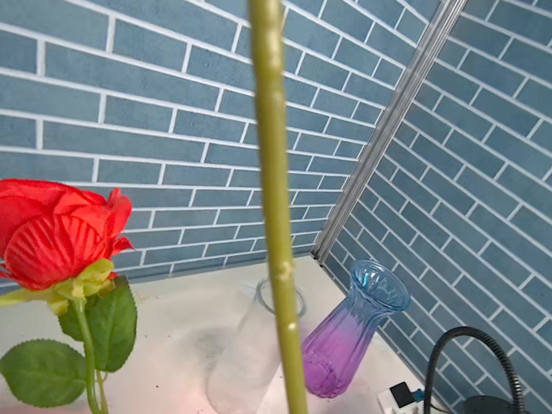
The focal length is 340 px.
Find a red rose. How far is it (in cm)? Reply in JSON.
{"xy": [50, 226], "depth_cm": 18.3}
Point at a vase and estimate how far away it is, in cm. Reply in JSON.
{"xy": [335, 346], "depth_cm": 55.1}
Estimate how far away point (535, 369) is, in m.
0.644
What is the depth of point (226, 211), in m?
0.676
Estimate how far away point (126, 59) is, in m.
0.413
